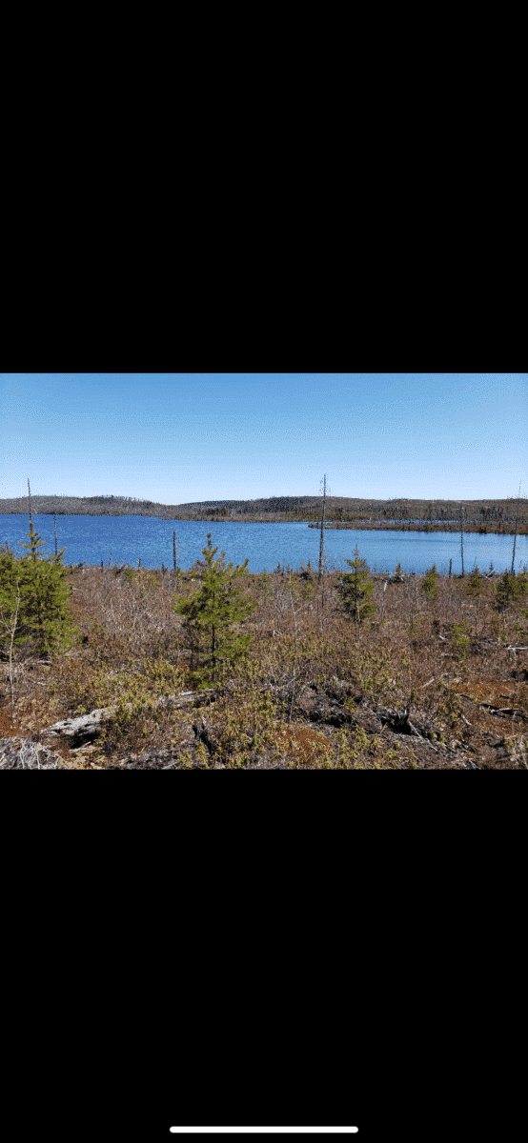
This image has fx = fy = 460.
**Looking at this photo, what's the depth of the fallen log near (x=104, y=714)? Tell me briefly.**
From the lens, the fallen log near (x=104, y=714) is about 493cm away.

